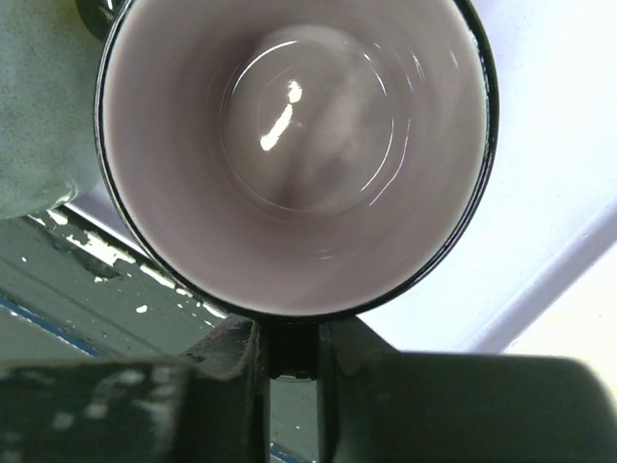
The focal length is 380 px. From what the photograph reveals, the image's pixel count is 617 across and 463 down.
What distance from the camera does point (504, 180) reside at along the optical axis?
16.8 cm

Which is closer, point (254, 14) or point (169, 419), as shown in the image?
point (169, 419)

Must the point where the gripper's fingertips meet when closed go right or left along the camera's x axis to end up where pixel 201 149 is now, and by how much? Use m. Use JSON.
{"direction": "left", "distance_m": 0.031}

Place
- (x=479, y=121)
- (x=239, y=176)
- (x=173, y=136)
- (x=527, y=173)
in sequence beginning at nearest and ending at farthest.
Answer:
(x=479, y=121) → (x=173, y=136) → (x=239, y=176) → (x=527, y=173)

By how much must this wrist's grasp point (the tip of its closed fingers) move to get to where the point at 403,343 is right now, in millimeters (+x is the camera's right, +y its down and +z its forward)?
(53, 36, 46)

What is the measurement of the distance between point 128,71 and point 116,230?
114 mm

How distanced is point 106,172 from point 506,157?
156 millimetres

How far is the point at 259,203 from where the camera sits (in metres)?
0.140

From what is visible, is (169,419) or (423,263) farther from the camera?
(423,263)

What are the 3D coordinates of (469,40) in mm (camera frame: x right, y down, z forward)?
(36, -43, 83)

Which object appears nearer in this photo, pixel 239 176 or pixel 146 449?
pixel 146 449

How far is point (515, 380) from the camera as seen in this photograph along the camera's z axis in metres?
0.033

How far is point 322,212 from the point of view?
0.138m

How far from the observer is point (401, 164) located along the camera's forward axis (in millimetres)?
126

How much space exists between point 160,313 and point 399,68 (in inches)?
6.43

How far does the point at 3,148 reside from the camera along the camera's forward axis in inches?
3.63

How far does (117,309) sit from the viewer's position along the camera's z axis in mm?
198

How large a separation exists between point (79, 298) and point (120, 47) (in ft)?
0.511

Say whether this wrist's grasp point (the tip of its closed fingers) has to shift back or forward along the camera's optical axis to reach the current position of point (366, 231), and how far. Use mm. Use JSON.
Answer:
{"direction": "back", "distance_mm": 33}

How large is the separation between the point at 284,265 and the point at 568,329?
0.168 metres

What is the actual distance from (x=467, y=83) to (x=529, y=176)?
0.324 ft

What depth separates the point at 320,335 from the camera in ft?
0.301

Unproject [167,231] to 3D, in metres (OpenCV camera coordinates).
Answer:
(-0.036, -0.001, 0.096)

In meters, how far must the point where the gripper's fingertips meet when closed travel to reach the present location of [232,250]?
0.047

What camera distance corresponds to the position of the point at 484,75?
0.084 meters

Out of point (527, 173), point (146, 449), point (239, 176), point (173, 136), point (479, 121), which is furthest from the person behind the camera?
point (527, 173)

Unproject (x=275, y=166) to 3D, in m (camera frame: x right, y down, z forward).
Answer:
(-0.013, -0.026, 0.144)
